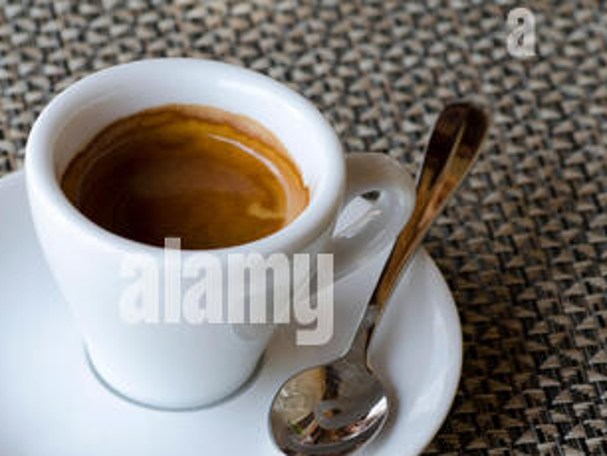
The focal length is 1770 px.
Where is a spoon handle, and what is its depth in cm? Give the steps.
Position in the image: (433, 189)
Endpoints: (365, 345), (473, 106)
Size in pixels = √((473 - 365)² + (345 - 106)²) = 262 px
Real size ≈ 6.0 cm
Distance = focal length · real size / size in pixels = 1770 · 6.0 / 262 = 40.5 cm
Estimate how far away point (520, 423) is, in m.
0.383
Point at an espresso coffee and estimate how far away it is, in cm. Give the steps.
Position in the image: (185, 179)
Endpoints: (64, 173), (306, 189)
Size in pixels = √((306 - 64)² + (189 - 173)²) = 243 px
Real size ≈ 5.2 cm
Distance = focal length · real size / size in pixels = 1770 · 5.2 / 243 = 37.9 cm
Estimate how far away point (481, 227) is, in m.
0.424
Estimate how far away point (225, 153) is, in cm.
38.2
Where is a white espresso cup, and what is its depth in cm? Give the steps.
Position in the image: (102, 250)
Endpoints: (66, 298), (336, 135)
Size in pixels = √((336 - 66)² + (298 - 135)²) = 315 px
Real size ≈ 6.4 cm
Distance = focal length · real size / size in pixels = 1770 · 6.4 / 315 = 36.0 cm
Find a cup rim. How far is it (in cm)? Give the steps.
Position in the image: (112, 240)
Endpoints: (28, 145), (342, 177)
Size in pixels = √((342 - 28)² + (177 - 145)²) = 316 px
Real size ≈ 6.2 cm
Distance = focal length · real size / size in pixels = 1770 · 6.2 / 316 = 34.7 cm
